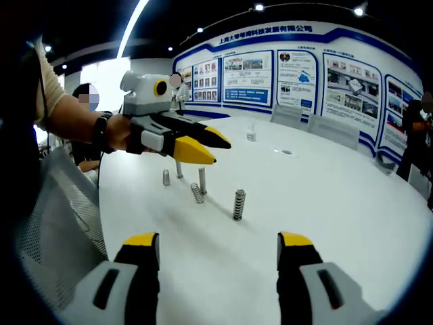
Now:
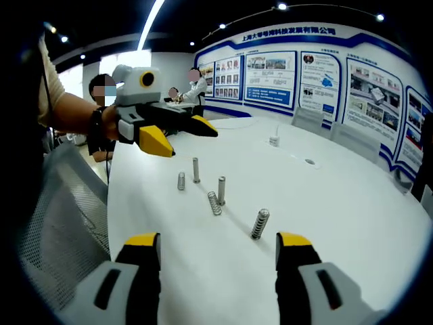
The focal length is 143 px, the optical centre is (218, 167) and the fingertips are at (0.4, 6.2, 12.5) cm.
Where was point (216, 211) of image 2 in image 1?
[199, 199]
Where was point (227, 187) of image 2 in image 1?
[207, 177]
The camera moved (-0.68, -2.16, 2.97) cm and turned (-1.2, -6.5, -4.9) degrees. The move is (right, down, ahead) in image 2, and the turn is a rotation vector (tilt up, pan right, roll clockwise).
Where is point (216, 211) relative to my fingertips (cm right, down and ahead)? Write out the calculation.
In image 1: (199, 199)
Lens distortion: too large to triangulate
Depth by eye: about 24.3 cm
Right of the camera: about -0.3 cm
Down from the camera: about 7.7 cm
From the fingertips = (right, down, depth) - fingertips = (-0.3, 7.7, 24.3) - (0.4, 6.2, 12.5) = (-0.7, 1.5, 11.8) cm
Is that point where the fingertips would close? no
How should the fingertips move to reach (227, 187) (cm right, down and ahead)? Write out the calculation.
In image 1: (207, 177)
Lens distortion: too large to triangulate
Depth by eye: about 30.5 cm
Right of the camera = (x - centre x) * depth / focal length = (227 - 218) * 30.5 / 143 = 1.9 cm
Down from the camera = (y - centre y) * depth / focal length = (187 - 167) * 30.5 / 143 = 4.3 cm
From the fingertips = (right, down, depth) - fingertips = (1.9, 4.3, 30.5) - (0.4, 6.2, 12.5) = (1.5, -1.9, 18.0) cm
Is that point where the fingertips would close? no
